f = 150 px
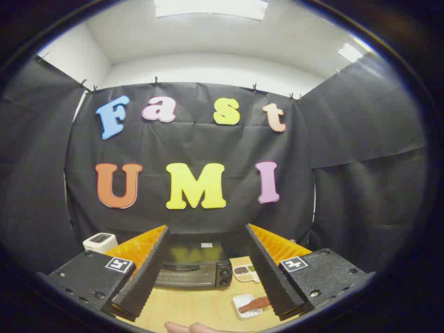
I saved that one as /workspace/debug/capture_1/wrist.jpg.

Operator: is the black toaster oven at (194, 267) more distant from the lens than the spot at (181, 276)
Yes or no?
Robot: no
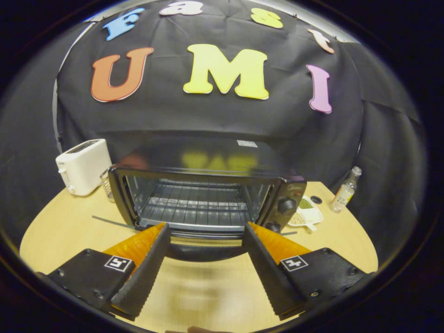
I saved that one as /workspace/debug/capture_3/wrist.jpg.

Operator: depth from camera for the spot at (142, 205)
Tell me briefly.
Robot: Close to 28.6 cm.
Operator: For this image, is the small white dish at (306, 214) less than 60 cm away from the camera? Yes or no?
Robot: yes
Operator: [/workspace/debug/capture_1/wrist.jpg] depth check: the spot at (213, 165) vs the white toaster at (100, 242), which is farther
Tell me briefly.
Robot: the spot at (213, 165)
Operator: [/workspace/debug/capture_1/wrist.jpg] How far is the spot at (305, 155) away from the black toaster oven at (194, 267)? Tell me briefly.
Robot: About 110.5 cm.
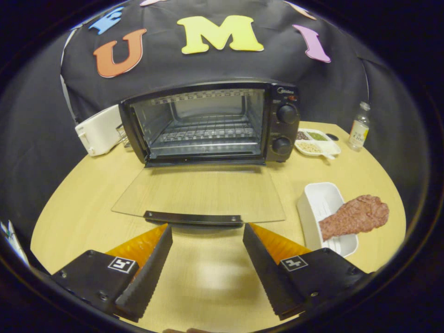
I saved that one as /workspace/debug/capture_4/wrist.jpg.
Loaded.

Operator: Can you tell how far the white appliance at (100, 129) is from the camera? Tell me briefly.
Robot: The white appliance at (100, 129) sits about 38.1 cm away.
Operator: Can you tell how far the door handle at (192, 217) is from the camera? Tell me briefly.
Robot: Estimated at 18.4 cm.
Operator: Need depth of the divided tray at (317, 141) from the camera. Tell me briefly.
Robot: It's 37.1 cm away.
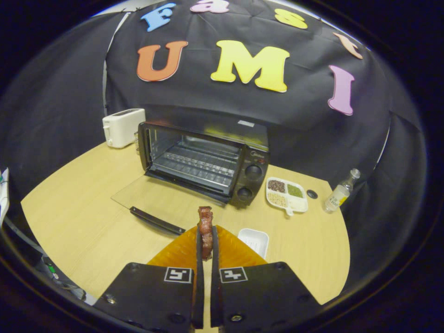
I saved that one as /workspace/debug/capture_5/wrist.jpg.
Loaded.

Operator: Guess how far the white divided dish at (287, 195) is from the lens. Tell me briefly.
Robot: Somewhere near 44.0 cm.
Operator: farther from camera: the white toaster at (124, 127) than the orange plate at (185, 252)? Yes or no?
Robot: yes
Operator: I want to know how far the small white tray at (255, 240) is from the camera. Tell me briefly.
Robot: Roughly 28.8 cm.
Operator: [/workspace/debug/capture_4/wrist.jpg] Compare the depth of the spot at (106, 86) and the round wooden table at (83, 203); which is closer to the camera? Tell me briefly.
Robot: Pretty sure it's the round wooden table at (83, 203).
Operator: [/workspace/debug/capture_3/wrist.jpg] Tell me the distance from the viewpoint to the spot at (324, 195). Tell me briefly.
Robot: I'd say 50.6 cm.
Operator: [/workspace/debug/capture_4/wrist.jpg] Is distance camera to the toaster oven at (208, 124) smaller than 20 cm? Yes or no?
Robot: no
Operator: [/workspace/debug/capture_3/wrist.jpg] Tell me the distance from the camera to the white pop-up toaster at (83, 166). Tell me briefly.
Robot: 31.3 cm, roughly.
